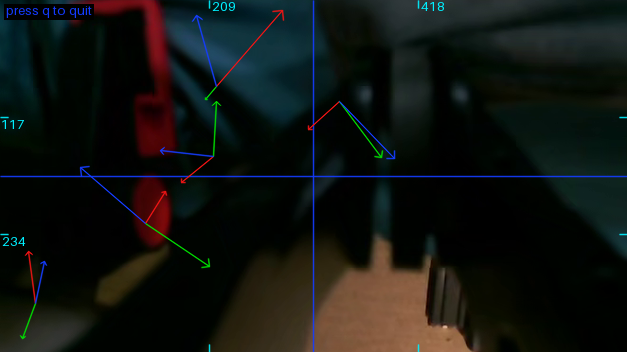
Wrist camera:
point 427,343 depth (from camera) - 96.3 cm
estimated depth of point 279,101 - 18.3 cm
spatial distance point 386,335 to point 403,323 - 3.9 cm
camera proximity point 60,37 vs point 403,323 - point 60,37
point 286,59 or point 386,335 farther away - point 386,335
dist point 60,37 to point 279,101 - 7.9 cm
